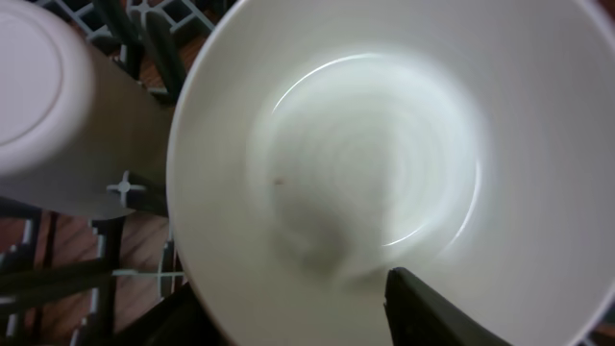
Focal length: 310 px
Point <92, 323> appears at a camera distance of 0.168 metres.
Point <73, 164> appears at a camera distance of 0.102 metres.
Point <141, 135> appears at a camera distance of 0.130 metres.
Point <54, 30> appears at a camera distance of 0.097 metres.
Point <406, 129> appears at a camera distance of 0.133 metres.
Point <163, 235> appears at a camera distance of 0.195 metres.
